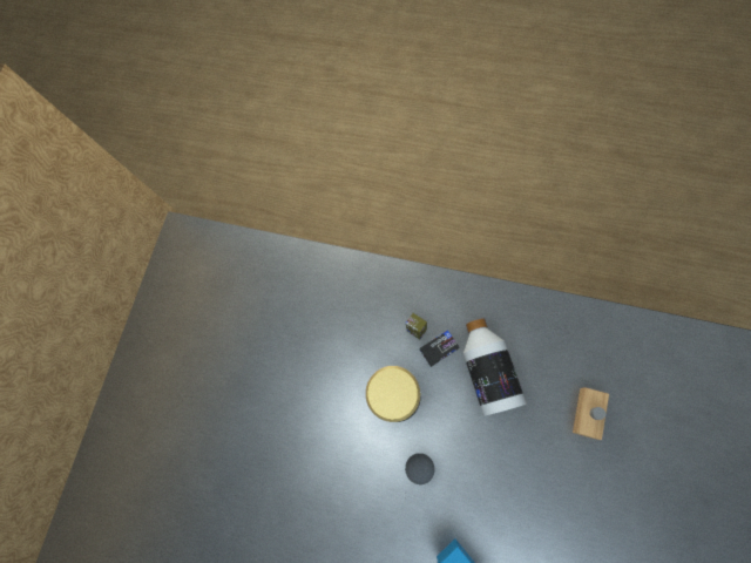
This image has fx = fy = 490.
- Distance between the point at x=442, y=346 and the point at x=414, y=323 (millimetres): 69 mm
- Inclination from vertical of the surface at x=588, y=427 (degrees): 89 degrees
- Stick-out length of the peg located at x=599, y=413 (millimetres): 15 mm
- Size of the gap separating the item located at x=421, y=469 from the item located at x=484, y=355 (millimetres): 97 mm
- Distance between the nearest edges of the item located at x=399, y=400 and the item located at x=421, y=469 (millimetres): 48 mm
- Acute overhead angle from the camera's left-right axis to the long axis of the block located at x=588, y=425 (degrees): 74 degrees
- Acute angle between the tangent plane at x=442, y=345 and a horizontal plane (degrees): 0 degrees
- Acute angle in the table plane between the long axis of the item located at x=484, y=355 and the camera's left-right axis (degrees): 75 degrees
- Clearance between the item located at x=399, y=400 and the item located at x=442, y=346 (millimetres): 33 mm
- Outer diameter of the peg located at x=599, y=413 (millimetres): 17 mm
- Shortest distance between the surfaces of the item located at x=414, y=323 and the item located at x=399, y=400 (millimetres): 59 mm
